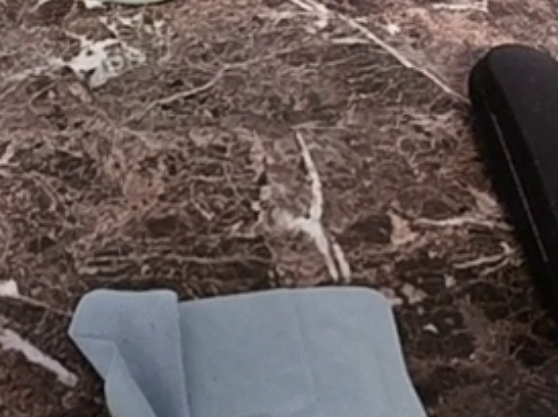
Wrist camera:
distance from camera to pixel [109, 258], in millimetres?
about 251 millimetres
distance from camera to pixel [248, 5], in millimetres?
about 341 millimetres
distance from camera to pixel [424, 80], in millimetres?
about 351 millimetres
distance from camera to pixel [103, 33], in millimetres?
about 304 millimetres
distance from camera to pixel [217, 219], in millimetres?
about 273 millimetres
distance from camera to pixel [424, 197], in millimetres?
about 311 millimetres
